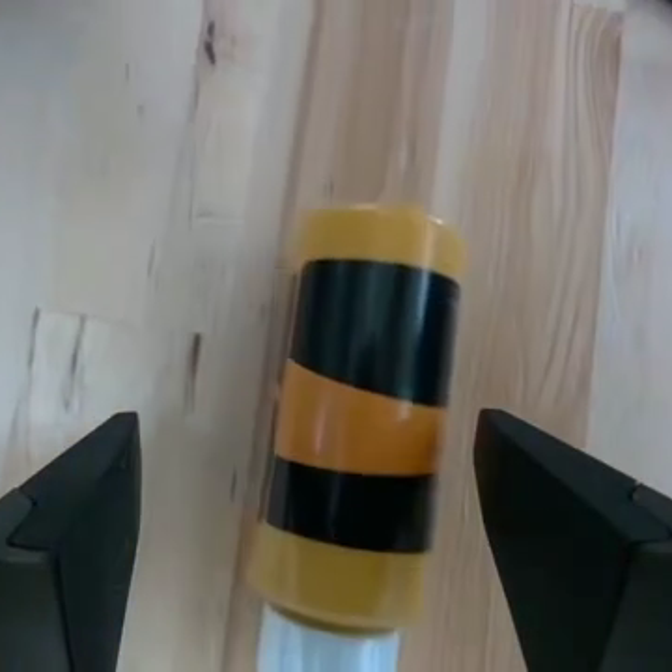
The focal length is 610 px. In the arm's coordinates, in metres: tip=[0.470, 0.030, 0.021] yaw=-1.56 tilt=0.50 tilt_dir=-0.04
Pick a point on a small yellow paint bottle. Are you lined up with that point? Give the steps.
Small yellow paint bottle: at (366, 448)
Where the gripper would land: (304, 447)
Gap right in the picture ≈ 0.010 m
Gap up in the picture ≈ 0.000 m
Picture right, in the arm's axes = (cos(yaw), sin(yaw)) = (cos(-1.56), sin(-1.56)) = (0.011, -1.000)
Picture up, in the arm's axes = (-sin(yaw), cos(yaw)) = (1.000, 0.011)
Move = gap right × picture right + gap up × picture up = 0.010 × (0.011, -1.000) + 0.000 × (1.000, 0.011) = (0.000, -0.010) m
Target = tip + move = (0.470, 0.030) + (0.000, -0.010) = (0.470, 0.020) m
Distance to move = √(0.000² + (-0.010)²) = 0.010 m
Lined up (within 0.02 m)? 0.010 < 0.02, so yes
